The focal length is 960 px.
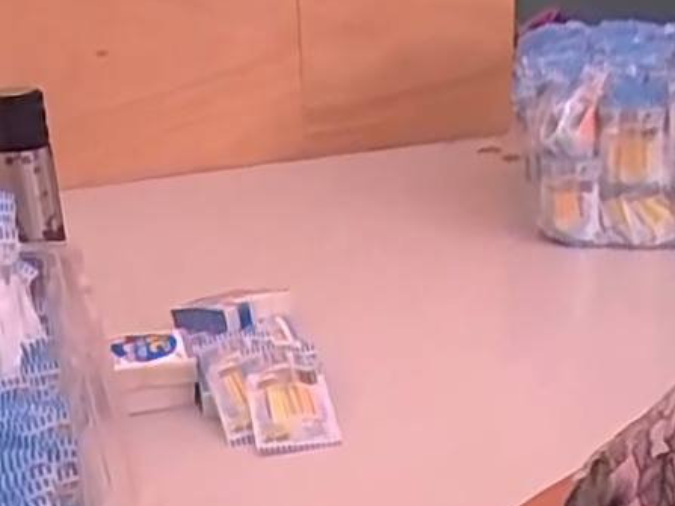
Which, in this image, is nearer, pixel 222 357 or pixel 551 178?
pixel 222 357

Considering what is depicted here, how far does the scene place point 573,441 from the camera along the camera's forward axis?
1152 millimetres

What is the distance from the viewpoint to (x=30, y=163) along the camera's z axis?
0.975 m

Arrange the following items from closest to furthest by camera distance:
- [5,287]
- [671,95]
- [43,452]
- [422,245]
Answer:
[43,452] < [5,287] < [671,95] < [422,245]

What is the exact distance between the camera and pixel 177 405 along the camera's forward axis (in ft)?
2.611

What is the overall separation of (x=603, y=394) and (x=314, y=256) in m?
0.542

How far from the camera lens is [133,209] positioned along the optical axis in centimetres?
151.3

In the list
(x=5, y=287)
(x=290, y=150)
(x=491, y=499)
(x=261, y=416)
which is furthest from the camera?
(x=290, y=150)

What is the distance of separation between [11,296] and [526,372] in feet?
2.328

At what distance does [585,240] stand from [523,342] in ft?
0.523

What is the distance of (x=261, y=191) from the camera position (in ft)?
5.286

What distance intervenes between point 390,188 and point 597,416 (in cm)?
59.1

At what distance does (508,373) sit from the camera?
119.0cm

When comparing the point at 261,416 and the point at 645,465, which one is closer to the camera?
the point at 645,465

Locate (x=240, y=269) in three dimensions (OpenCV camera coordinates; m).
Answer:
(-0.158, 0.027, 1.564)

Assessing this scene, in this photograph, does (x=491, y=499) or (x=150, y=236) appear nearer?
(x=491, y=499)

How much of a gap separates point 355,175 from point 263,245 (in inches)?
8.00

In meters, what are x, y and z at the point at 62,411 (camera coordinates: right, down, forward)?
(-0.162, 0.094, 0.556)

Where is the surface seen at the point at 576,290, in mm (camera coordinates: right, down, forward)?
(294, 47, 1226)

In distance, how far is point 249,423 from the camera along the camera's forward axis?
0.732 metres

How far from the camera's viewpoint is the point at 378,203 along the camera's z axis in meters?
1.589

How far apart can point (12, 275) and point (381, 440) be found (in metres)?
0.605

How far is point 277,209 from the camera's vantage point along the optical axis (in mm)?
1614
